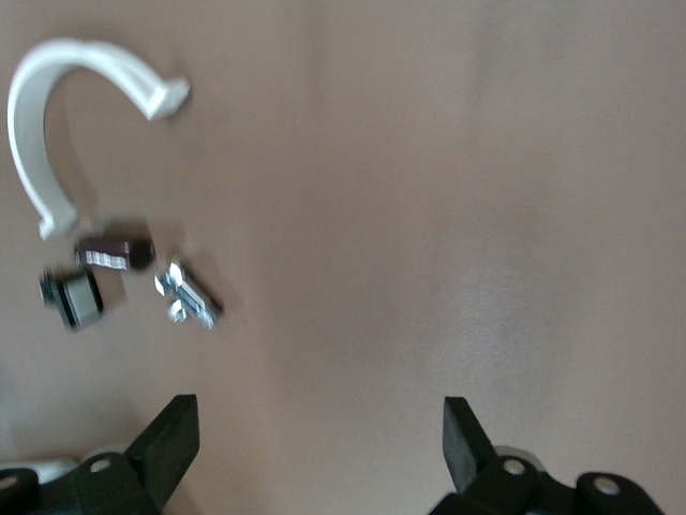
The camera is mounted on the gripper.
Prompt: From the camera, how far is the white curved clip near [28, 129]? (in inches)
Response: About 13.3 inches.

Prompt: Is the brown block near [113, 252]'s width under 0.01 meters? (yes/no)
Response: No.

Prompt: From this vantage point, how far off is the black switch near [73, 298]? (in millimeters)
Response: About 387 millimeters.

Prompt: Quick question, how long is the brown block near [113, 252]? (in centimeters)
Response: About 6.6 centimeters.

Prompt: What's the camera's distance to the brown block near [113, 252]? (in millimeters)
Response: About 343 millimeters.

